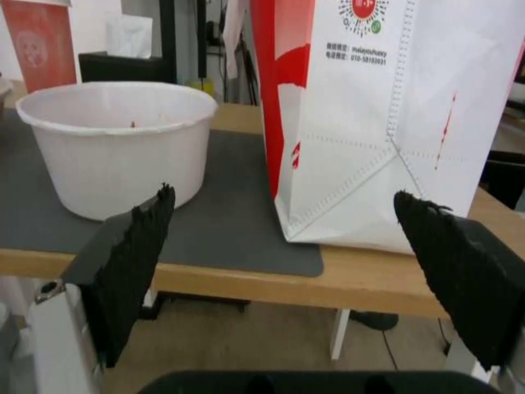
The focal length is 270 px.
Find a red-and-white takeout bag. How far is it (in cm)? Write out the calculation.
Location: (355, 120)
Edge pixels: (263, 126), (497, 126)
Size in pixels = 497 - 263 = 234 px
Physical size ~ 24.9 cm
Depth = focal length * physical size / size in pixels = 270 * 24.9 / 234 = 28.7 cm
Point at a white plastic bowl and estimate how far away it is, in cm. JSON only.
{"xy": [117, 143], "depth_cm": 26.6}
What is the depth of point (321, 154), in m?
0.282
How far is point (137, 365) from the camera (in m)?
0.994
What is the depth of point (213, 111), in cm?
34.8
